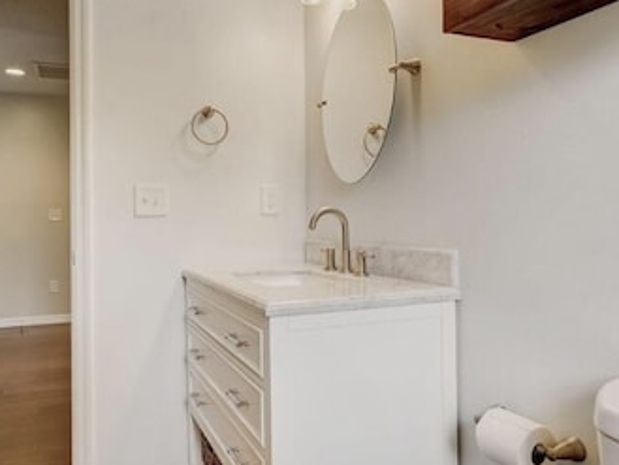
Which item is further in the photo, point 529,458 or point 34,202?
point 34,202

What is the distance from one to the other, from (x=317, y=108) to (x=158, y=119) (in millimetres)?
666

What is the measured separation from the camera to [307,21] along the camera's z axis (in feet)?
7.05

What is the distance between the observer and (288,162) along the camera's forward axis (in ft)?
7.13

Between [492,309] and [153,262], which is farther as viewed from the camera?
[153,262]

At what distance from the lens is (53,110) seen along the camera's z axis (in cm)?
479

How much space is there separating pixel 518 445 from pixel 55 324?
486 centimetres

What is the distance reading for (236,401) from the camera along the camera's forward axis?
55.5 inches

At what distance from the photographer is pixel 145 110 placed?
1884 mm

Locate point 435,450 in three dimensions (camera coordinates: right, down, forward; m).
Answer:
(0.32, 0.57, 1.37)

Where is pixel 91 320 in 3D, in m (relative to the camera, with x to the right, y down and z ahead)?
(-0.83, 0.33, 1.81)

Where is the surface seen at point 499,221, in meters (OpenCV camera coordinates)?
(0.46, -0.03, 1.27)

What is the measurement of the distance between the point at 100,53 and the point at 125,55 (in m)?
0.09

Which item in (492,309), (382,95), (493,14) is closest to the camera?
(493,14)

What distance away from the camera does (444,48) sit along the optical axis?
4.62 ft

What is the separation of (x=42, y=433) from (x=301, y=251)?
1.64 metres

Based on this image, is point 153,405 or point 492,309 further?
point 153,405

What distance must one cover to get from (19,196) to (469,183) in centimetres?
473

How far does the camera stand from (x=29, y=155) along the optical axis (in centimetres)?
470

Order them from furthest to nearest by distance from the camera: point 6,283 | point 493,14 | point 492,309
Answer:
1. point 6,283
2. point 492,309
3. point 493,14

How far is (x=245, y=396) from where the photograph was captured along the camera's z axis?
1339mm

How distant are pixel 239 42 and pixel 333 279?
1.10m

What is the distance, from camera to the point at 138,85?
6.11 feet
